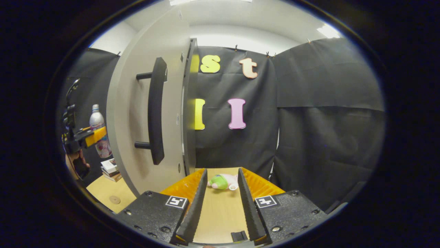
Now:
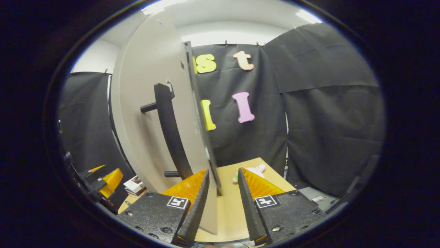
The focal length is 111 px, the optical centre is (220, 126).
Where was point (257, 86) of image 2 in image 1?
[256, 96]
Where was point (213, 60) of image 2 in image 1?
[218, 62]
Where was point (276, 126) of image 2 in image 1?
[266, 139]
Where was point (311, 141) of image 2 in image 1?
[299, 160]
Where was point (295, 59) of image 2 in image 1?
[301, 74]
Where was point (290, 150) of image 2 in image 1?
[276, 166]
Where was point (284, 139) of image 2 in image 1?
[271, 154]
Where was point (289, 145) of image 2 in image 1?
[275, 161]
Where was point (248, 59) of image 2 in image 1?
[253, 67]
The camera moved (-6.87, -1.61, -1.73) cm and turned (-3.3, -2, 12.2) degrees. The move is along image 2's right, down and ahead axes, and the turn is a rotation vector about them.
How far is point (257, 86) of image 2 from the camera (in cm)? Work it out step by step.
In image 1: (256, 96)
Lens distortion: too large to triangulate
Estimated depth ≈ 99.7 cm
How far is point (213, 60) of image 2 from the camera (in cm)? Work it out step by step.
In image 1: (218, 62)
Lens distortion: too large to triangulate
Estimated depth ≈ 95.1 cm
